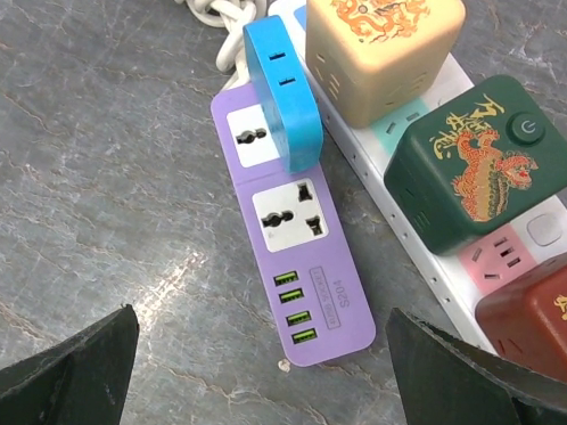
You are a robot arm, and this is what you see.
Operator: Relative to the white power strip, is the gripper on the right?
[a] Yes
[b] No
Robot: [b] No
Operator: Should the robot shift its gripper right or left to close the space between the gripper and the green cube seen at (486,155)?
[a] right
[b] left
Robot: [a] right
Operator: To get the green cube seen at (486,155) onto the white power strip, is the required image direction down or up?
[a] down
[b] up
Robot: [a] down
